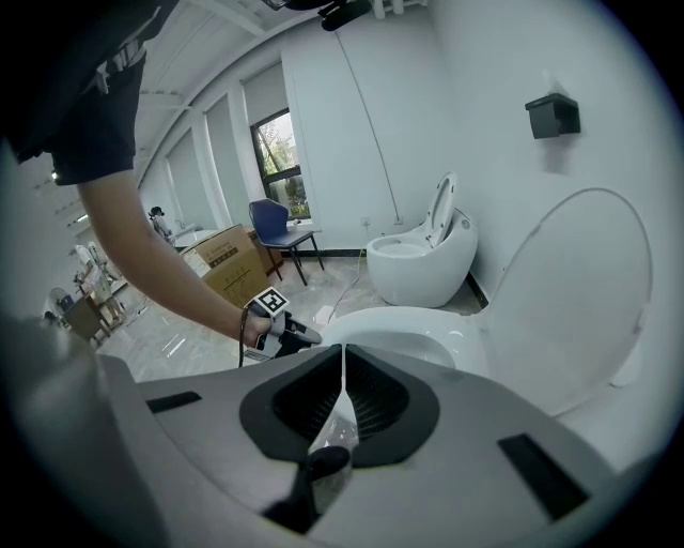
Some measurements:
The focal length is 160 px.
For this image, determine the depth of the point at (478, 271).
102.8 cm

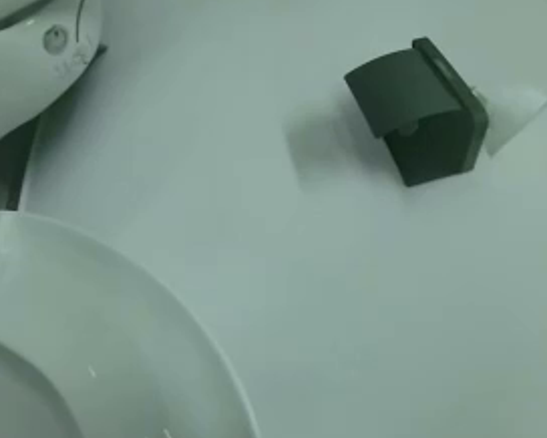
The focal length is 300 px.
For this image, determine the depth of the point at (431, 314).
34.3 cm

